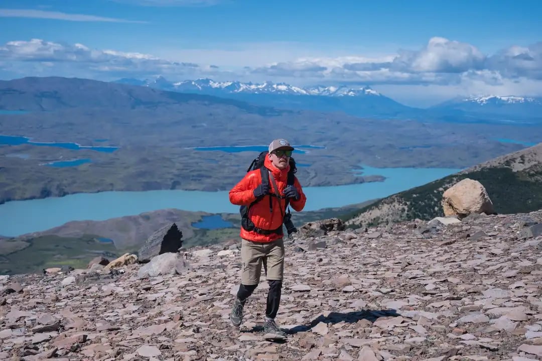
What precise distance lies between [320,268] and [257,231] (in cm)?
587

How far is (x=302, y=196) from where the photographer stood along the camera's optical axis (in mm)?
8312

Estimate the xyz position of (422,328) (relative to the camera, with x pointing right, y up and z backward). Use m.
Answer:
(2.27, -2.21, -8.27)

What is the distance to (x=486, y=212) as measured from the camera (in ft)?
74.6

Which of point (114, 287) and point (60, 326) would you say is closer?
point (60, 326)

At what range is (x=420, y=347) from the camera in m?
7.44

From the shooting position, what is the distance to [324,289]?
11.4 meters

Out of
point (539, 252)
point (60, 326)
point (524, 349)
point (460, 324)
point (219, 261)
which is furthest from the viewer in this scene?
point (219, 261)

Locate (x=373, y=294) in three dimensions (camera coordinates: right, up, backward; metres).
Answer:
(1.96, -2.19, -10.55)

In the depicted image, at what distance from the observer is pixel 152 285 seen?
13609 mm

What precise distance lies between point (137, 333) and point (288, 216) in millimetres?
3274

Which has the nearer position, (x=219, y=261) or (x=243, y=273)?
(x=243, y=273)

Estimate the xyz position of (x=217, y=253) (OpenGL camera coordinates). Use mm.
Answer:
(-1751, -2384, -18062)

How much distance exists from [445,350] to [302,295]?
170 inches

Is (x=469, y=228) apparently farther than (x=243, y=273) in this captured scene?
Yes

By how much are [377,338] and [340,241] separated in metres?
9.80

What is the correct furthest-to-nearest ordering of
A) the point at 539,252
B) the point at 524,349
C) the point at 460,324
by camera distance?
the point at 539,252 → the point at 460,324 → the point at 524,349

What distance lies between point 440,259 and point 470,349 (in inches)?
261

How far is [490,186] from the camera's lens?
61.8 metres

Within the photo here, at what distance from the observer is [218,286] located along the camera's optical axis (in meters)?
12.6

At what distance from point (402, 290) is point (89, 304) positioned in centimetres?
693

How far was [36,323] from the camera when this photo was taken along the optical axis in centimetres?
1037

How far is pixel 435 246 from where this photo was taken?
51.4ft
